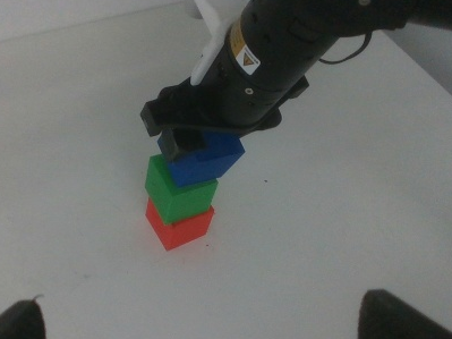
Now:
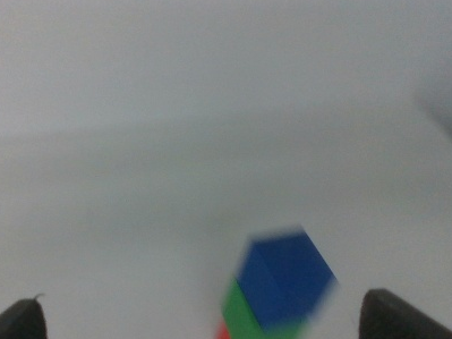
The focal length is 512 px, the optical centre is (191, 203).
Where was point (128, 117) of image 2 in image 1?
[33, 16]
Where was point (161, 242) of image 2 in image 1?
[85, 134]
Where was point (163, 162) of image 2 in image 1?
[76, 58]
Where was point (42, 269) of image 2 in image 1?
out of view
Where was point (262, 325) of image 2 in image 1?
[176, 191]
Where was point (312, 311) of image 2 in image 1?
[216, 172]
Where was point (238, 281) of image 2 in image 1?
[152, 157]
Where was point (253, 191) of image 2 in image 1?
[166, 74]
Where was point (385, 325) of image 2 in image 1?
on the gripper
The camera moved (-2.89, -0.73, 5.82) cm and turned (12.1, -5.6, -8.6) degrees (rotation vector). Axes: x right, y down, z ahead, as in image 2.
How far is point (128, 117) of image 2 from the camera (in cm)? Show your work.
In image 1: (33, 16)
Lens distortion: small
With the camera's turn undone = (33, 16) rotated by (-12.1, 5.6, 8.6) degrees = (113, 118)
Disparity in x = 113 - 128 = -15 px
Pixels from centre = 113 - 191 = -78 px
Depth = (focal length · move right - pixels from centre · move ahead) / disparity = (512 · (-2.89) - (-78) · 5.82) / (-15) = (-1479.68 - (-453.96)) / (-15) = -1025.72 / (-15) = 68.4 cm
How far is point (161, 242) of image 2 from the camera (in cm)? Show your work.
In image 1: (85, 134)
Lens distortion: small
With the camera's turn undone = (85, 134) rotated by (-12.1, 5.6, 8.6) degrees = (140, 231)
Disparity in x = 140 - 161 = -21 px
Pixels from centre = 140 - 191 = -51 px
Depth = (focal length · move right - pixels from centre · move ahead) / disparity = (512 · (-2.89) - (-51) · 5.82) / (-21) = (-1479.68 - (-296.82)) / (-21) = -1182.86 / (-21) = 56.3 cm
